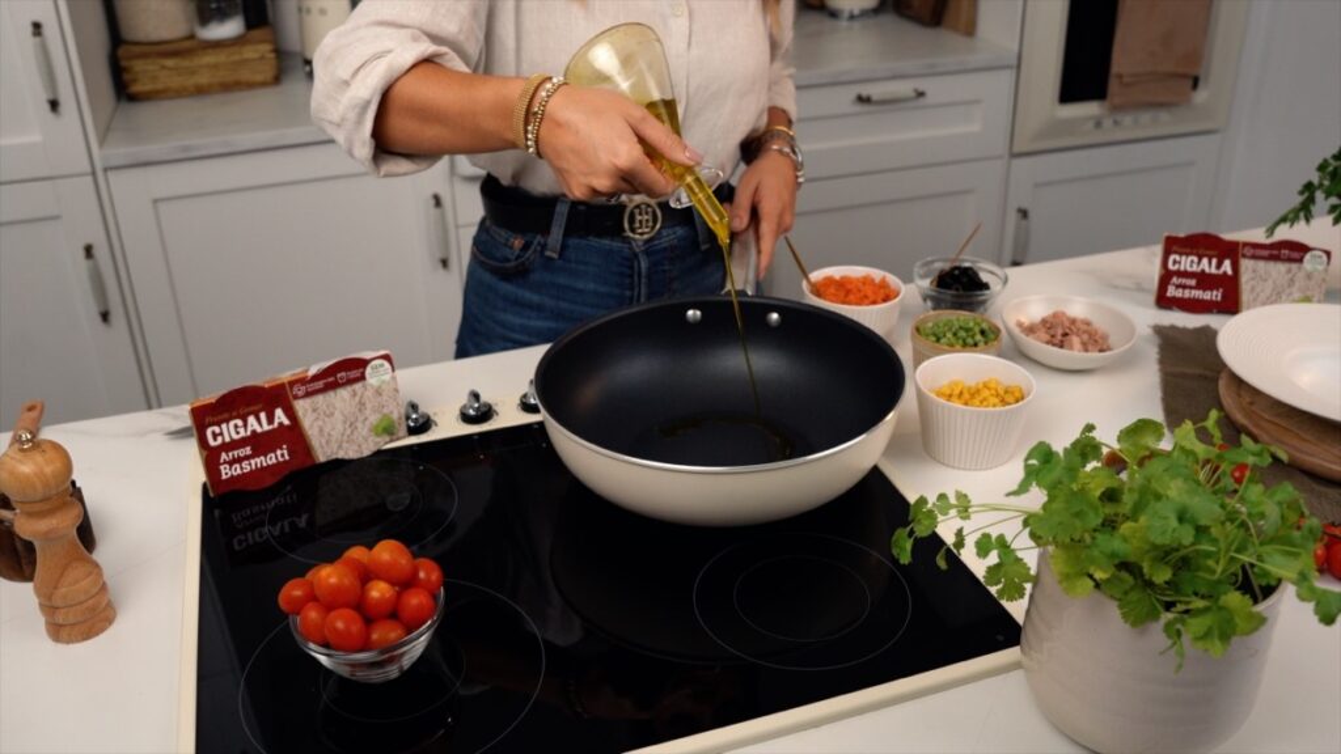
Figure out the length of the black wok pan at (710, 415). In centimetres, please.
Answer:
Approximately 29.2 centimetres.
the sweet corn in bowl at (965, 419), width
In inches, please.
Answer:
3.8 inches
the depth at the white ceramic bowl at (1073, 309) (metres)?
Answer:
I'd estimate 1.658 metres.
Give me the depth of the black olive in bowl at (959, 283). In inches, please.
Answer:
65.6 inches, roughly.
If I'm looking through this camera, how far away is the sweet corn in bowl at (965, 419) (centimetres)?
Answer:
Close to 142.5 centimetres.
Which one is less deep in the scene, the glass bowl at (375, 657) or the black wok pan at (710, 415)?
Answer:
I'd say the glass bowl.
